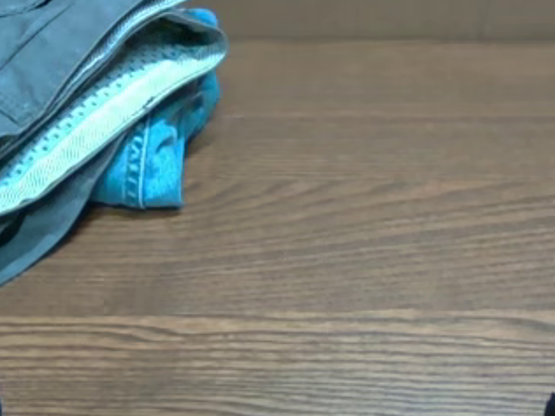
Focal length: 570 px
Question: From the camera's point of view, is the surface at (496, 79) or the surface at (50, 113) farther away?
Answer: The surface at (496, 79)

Question: What is the depth value of the surface at (21, 260)? Roughly is fine. Don't use digits.
Answer: Thirty-four centimetres

Question: I need the actual distance from the surface at (382, 239) to the surface at (21, 260), not the on-screen one. Roughly is fine. Don't use digits.
Answer: Twenty-two centimetres

Question: Out of the surface at (382, 239) and the surface at (448, 330), which is closer in?
Answer: The surface at (448, 330)

Question: depth from camera for the surface at (79, 186)
Roughly is fine. Don't use digits.
Answer: Thirty-five centimetres

